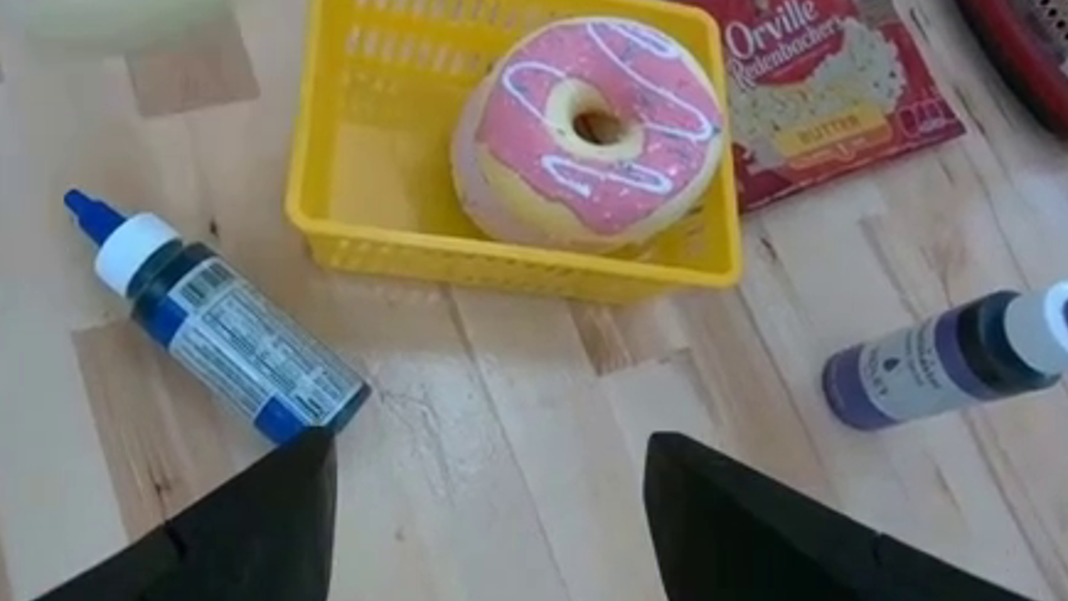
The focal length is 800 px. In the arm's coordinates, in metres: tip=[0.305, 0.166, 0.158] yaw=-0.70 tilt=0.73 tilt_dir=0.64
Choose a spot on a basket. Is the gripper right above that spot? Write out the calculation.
Basket: pixel (382, 114)
Where the gripper would land: (348, 549)
Gap right in the image ≈ 0.008 m
Gap up in the image ≈ 0.169 m
Image right, in the arm's axes = (cos(yaw), sin(yaw)) = (cos(-0.70), sin(-0.70)) = (0.765, -0.644)
Image up, in the arm's axes = (-sin(yaw), cos(yaw)) = (0.644, 0.765)
Move = gap right * image right + gap up * image up = 0.008 * (0.765, -0.644) + 0.169 * (0.644, 0.765) = (0.115, 0.124) m
Goal = tip + move = (0.305, 0.166) + (0.115, 0.124) = (0.420, 0.290) m
Length of the move = sqrt(0.115^2 + 0.124^2) = 0.169 m
Lined up (within 0.02 m)? 0.169 >= 0.02, so no
